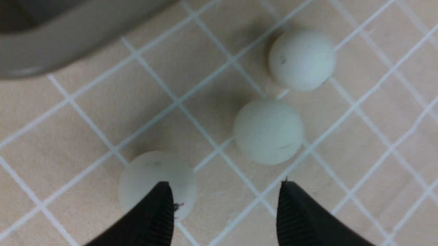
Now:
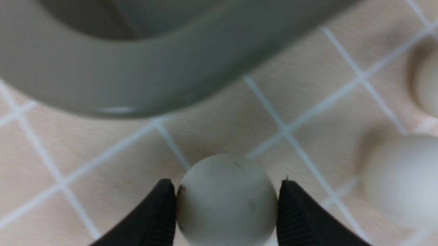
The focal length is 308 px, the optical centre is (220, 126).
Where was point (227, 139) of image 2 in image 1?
[131, 111]
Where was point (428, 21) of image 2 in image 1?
[280, 16]
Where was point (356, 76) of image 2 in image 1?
[228, 59]
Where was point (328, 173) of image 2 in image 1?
[211, 131]
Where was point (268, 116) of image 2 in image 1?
[163, 92]
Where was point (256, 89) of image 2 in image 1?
[152, 72]
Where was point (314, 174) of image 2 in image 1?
[201, 132]
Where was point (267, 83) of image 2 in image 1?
[160, 67]
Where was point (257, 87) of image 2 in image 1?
[153, 71]
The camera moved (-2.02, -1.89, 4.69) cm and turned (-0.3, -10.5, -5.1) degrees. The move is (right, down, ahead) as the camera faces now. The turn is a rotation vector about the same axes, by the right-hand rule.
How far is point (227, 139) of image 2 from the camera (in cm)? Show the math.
Match in image 1: (131, 111)
Lens distortion: small
Without the rotation = (131, 111) rotated by (0.3, 10.5, 5.1) degrees = (191, 105)
Parallax in x = 191 - 227 = -36 px
Pixels from centre = 191 - 220 = -29 px
Depth = (focal length * move right - pixels from centre * move ahead) / parallax = (308 * (-2.02) - (-29) * 4.69) / (-36) = (-622.16 - (-136.01)) / (-36) = -486.15 / (-36) = 13.5 cm
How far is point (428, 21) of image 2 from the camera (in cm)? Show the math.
Match in image 1: (280, 16)
Lens distortion: small
Without the rotation = (280, 16) rotated by (0.3, 10.5, 5.1) degrees = (352, 16)
Parallax in x = 352 - 428 = -76 px
Pixels from centre = 352 - 220 = 132 px
Depth = (focal length * move right - pixels from centre * move ahead) / parallax = (308 * (-2.02) - 132 * 4.69) / (-76) = (-622.16 - 619.08) / (-76) = -1241.24 / (-76) = 16.3 cm
